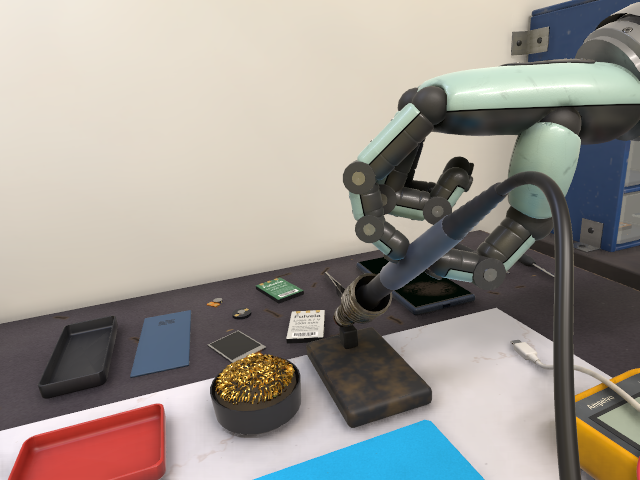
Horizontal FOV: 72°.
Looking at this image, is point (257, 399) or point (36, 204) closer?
point (257, 399)

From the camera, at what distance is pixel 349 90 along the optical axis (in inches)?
21.61

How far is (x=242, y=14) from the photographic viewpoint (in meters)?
0.486

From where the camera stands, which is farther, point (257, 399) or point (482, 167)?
point (482, 167)

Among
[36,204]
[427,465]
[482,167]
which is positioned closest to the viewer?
[427,465]

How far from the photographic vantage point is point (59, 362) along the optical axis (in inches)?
15.66

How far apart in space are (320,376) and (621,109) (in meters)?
0.248

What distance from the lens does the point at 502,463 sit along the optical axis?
0.813 feet

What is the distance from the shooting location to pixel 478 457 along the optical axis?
25.3 centimetres

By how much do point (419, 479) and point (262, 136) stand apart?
1.333 ft

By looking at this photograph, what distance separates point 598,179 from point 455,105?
0.454 m

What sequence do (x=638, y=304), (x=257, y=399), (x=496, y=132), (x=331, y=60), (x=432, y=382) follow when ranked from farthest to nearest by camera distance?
(x=331, y=60)
(x=638, y=304)
(x=432, y=382)
(x=257, y=399)
(x=496, y=132)

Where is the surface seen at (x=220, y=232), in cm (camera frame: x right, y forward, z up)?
(-12.4, 54.5, 0.9)

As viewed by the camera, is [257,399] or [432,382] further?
[432,382]

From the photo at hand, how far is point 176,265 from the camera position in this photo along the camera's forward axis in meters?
0.538

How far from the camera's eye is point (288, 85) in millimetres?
523

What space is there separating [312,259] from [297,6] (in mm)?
309

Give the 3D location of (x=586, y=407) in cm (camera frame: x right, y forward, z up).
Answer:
(14.9, 24.5, -9.3)

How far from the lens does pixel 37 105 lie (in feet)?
1.470

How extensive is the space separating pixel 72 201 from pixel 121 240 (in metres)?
0.066

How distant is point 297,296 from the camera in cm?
49.4

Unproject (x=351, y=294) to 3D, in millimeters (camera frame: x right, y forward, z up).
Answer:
(20, 283, -35)

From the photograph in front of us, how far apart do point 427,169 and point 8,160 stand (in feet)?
1.640
